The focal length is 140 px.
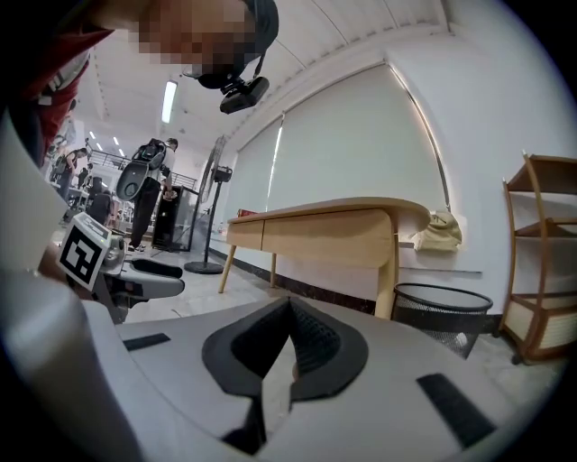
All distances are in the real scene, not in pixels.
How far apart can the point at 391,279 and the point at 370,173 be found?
971 millimetres

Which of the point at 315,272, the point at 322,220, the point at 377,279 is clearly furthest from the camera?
the point at 315,272

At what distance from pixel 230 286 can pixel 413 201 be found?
4.578ft

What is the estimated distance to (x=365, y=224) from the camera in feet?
0.843

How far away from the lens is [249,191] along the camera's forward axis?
2235mm

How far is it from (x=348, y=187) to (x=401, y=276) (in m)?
0.770

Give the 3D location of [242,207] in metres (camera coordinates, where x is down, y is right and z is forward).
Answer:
(-0.372, -0.822, 2.292)

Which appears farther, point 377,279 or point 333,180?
point 333,180

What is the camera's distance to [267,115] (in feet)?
6.988

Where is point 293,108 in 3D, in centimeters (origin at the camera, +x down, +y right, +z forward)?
(-202.2, 5.7, 184.4)

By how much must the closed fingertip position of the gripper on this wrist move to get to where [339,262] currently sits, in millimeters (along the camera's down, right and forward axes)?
(19, 116, 179)

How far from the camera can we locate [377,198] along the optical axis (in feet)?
0.764

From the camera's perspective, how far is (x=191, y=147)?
311.2 cm

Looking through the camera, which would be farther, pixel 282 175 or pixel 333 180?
pixel 282 175

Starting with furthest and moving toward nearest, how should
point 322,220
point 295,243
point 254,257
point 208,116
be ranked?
1. point 208,116
2. point 254,257
3. point 295,243
4. point 322,220

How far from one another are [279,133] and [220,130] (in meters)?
2.010

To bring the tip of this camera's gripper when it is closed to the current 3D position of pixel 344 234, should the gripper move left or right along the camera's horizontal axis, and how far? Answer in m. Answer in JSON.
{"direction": "right", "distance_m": 0.127}

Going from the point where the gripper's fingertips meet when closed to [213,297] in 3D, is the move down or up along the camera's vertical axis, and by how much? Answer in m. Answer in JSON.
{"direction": "down", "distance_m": 0.336}

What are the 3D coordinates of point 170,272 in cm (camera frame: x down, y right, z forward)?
(7.9, -22.1, 19.9)

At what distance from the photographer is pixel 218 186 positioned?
135.8 cm

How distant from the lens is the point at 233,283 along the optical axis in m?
0.983

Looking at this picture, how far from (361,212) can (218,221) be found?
3.195 metres

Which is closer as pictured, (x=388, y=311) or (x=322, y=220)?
(x=388, y=311)

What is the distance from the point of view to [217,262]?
70.52 inches

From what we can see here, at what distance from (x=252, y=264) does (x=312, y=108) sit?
2.193 meters

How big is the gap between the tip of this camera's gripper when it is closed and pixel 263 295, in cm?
85.2

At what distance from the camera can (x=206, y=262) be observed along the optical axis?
138.0 cm
